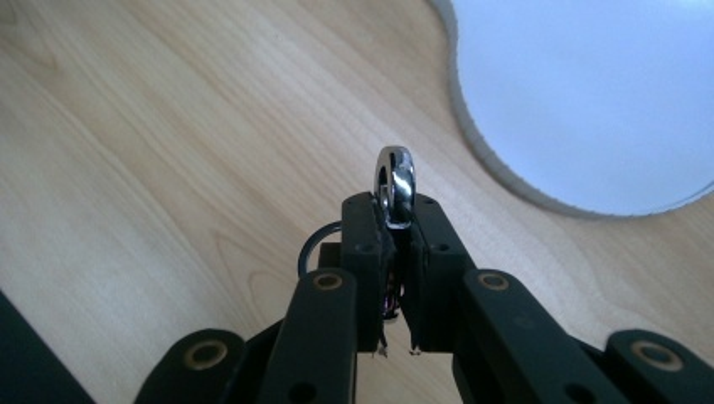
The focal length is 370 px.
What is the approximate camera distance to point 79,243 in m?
0.197

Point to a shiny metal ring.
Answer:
(396, 186)

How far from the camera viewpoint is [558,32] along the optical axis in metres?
0.208

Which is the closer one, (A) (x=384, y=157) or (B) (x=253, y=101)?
(A) (x=384, y=157)

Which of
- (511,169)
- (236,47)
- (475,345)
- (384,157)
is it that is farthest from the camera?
(236,47)

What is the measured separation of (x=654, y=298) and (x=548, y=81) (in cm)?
13.1

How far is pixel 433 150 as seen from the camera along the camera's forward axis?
0.207 m

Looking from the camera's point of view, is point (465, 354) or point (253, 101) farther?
point (253, 101)

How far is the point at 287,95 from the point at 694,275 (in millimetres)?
247

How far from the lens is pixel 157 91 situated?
0.212 meters

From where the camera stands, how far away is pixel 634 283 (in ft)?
0.646

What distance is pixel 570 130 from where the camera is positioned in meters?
0.197

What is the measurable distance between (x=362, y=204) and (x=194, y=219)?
0.128 meters

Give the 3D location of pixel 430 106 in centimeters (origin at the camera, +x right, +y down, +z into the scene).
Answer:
(4.3, -5.5, 21.2)

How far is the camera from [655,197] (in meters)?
0.191

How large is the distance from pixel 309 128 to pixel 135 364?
0.505ft

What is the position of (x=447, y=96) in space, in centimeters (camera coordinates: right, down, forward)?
(5.3, -6.1, 21.3)

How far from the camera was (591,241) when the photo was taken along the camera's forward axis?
0.200 meters
